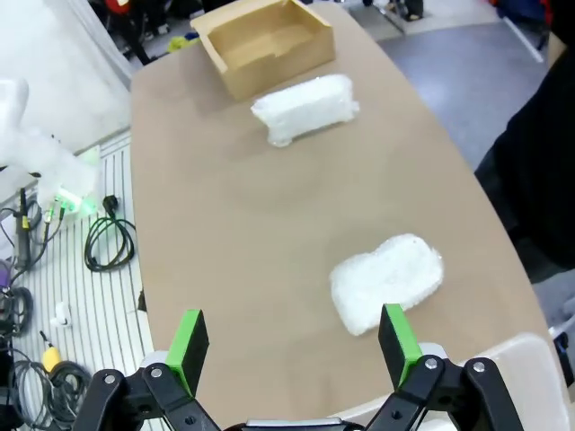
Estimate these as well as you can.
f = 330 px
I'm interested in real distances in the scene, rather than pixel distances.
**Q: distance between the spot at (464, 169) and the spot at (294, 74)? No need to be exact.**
39 cm

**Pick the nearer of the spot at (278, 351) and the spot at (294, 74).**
the spot at (278, 351)

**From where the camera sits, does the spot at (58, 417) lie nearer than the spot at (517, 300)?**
no

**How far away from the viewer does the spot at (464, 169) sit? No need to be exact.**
50 cm

